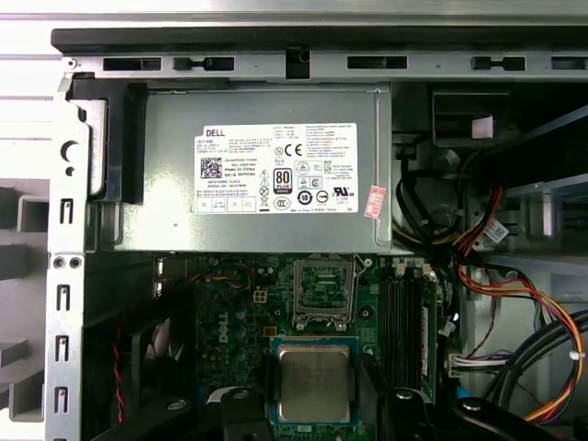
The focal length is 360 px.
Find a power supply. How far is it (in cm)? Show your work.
Pixel: (267, 169)
Opposite edges: (145, 168), (390, 168)
Apparent span = 390 - 145 = 245 px
Physical span ~ 11.7 cm
Depth = focal length * physical span / apparent span = 360 * 11.7 / 245 = 17.2 cm
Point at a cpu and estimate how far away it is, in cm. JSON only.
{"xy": [314, 380], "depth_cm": 14.9}
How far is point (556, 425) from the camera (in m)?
0.301
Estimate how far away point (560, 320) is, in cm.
23.3
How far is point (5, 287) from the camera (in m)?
0.327
